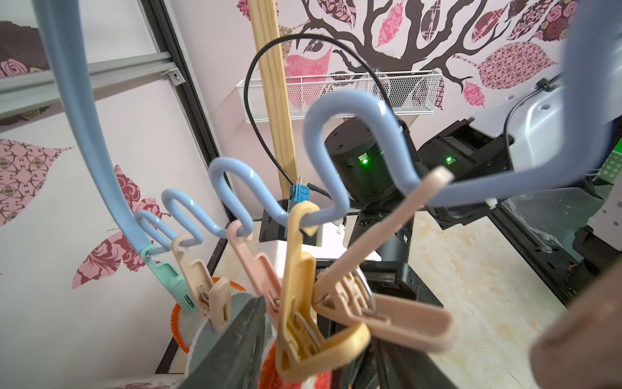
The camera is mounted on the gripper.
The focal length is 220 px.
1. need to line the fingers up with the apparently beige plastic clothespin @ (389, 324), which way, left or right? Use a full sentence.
The side of the gripper that the apparently beige plastic clothespin @ (389, 324) is on is the right.
